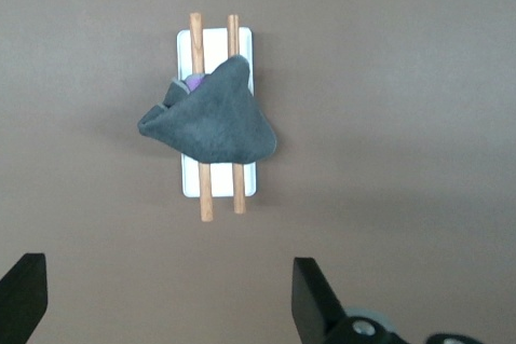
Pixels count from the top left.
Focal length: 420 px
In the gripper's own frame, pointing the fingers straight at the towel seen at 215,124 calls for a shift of 1.2 in to the right and 1.3 in up.
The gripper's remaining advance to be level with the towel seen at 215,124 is 12.4 in.
